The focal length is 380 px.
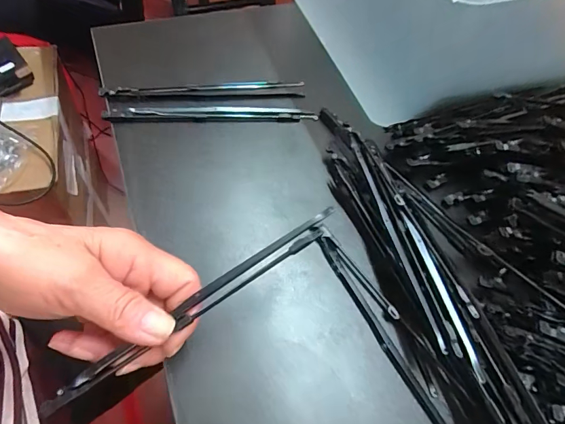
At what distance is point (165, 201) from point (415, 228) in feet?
0.745

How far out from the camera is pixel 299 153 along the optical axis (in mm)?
349

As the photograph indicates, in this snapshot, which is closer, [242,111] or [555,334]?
[555,334]

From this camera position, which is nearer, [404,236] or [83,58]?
[404,236]

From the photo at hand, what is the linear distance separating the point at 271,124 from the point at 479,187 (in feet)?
0.596

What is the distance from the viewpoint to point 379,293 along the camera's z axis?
290 millimetres

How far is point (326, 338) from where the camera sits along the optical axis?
0.265 meters

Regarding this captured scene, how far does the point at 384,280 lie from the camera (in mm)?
295

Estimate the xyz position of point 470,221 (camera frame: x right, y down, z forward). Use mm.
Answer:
(146, 7, 326)

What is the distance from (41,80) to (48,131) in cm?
14.3

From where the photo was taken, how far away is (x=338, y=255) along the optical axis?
296mm

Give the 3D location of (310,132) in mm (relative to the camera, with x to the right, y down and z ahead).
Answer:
(24, -73, 362)

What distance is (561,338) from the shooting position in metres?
0.247

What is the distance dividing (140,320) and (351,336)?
0.146m

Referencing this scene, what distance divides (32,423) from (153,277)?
18.8 centimetres

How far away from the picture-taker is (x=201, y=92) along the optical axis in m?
0.353

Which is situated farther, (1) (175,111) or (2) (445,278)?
(1) (175,111)

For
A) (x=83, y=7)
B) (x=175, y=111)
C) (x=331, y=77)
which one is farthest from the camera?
(x=83, y=7)

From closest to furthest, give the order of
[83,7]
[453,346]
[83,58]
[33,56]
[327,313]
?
[453,346] → [327,313] → [33,56] → [83,7] → [83,58]

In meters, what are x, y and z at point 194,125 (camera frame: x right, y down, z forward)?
(-0.080, -0.078, 0.340)

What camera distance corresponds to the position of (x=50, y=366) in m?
0.360

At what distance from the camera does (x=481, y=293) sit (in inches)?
11.45

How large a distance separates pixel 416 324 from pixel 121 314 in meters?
0.196
